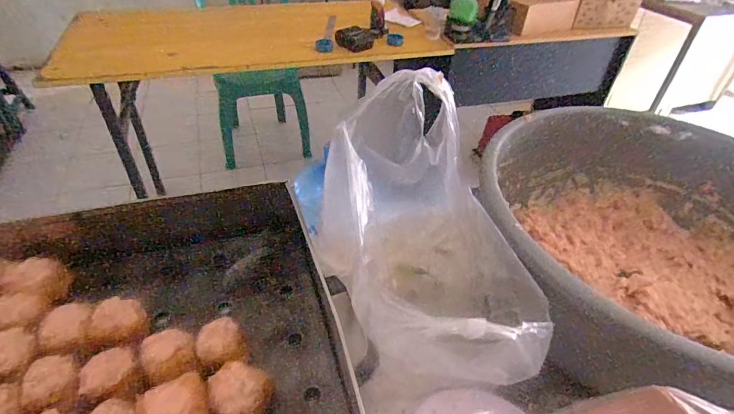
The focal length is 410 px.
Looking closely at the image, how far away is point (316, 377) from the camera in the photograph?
39.1 cm

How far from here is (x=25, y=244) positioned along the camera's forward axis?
438 millimetres

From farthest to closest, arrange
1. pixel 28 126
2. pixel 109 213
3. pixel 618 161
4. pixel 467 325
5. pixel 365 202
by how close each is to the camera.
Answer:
pixel 28 126
pixel 618 161
pixel 109 213
pixel 365 202
pixel 467 325

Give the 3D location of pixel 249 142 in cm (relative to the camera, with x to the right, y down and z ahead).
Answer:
(-63.3, -34.6, 218.5)

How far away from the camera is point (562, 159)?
0.557 metres

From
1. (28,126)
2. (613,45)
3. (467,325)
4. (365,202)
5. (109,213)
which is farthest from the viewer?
(28,126)

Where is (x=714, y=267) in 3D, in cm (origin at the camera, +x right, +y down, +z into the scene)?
(39.7, 6.9, 46.4)

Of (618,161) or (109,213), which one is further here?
(618,161)

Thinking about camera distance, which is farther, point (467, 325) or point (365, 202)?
point (365, 202)

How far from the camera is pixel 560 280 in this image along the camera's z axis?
0.310m

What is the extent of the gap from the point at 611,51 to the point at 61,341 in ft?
6.090

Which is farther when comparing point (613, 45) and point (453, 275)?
point (613, 45)

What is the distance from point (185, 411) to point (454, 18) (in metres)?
1.363

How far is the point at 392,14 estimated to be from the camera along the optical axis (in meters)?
1.521

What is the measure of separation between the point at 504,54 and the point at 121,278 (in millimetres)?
1390

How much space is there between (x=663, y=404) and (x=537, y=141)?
16.63 inches

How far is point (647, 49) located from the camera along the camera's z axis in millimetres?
1654

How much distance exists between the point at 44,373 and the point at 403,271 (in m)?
0.354

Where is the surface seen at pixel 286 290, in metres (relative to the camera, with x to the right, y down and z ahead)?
(-0.095, 0.098, 0.477)

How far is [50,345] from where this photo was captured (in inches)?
14.56

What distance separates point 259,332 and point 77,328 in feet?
0.549

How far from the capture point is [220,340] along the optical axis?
14.69 inches

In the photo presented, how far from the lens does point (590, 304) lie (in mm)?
295
